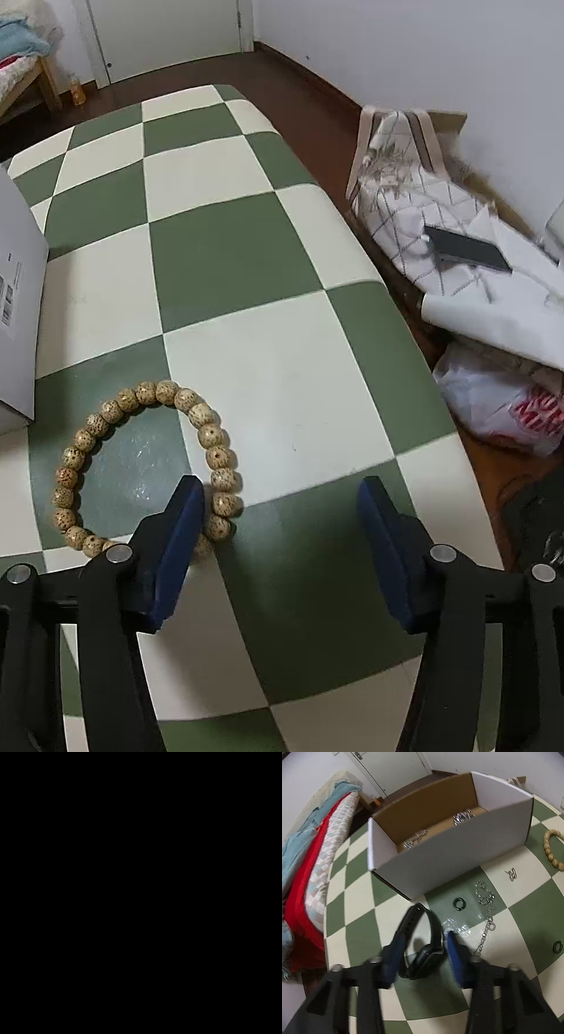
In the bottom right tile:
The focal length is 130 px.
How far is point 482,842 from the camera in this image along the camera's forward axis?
11.1 cm

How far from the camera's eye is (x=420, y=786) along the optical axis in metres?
1.391

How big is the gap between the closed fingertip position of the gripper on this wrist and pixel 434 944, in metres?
0.024

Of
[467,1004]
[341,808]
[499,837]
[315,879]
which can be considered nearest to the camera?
[467,1004]

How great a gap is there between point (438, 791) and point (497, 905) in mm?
175

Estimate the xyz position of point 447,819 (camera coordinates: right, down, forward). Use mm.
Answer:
(40, -123, 196)

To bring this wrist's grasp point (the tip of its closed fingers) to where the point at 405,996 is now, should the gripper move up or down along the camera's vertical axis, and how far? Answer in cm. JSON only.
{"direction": "down", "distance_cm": 7.3}

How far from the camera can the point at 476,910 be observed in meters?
0.126

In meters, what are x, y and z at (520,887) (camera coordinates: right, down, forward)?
(0.104, -0.007, 0.113)

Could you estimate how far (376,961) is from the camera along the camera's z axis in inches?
2.78

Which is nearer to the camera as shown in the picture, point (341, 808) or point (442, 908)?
point (442, 908)

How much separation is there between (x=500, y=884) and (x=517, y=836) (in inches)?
2.47

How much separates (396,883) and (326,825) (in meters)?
0.845

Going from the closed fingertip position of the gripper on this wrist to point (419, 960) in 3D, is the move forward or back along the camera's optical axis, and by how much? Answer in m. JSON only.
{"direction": "back", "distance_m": 0.031}

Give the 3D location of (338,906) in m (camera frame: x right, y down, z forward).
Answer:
(-0.168, 0.025, 0.224)

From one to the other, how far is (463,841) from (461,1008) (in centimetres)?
15.6

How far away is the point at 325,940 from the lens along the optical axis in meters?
0.205

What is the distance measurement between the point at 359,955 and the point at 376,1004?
0.143m

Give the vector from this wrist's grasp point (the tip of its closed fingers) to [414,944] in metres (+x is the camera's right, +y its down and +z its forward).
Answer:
(-0.011, 0.015, 0.008)

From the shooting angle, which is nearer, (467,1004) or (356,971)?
(356,971)

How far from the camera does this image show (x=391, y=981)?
0.064 m

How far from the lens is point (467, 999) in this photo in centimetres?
9.1

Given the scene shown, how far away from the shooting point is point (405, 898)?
0.153 meters

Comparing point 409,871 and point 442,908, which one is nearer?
point 409,871

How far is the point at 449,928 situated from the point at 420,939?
0.110 ft

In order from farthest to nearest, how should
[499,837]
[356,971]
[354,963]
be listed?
[354,963]
[499,837]
[356,971]

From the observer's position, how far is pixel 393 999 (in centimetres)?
11.6
